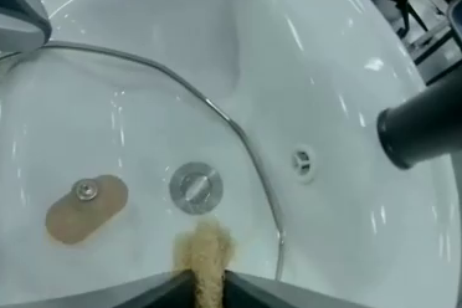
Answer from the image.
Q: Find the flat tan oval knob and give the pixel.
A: (87,208)
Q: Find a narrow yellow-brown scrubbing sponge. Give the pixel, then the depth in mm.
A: (205,267), 104 mm
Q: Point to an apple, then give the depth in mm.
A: I don't see the apple anywhere in the frame.
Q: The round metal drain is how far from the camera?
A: 208 mm or so.
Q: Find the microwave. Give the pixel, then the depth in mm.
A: I don't see the microwave anywhere in the frame.
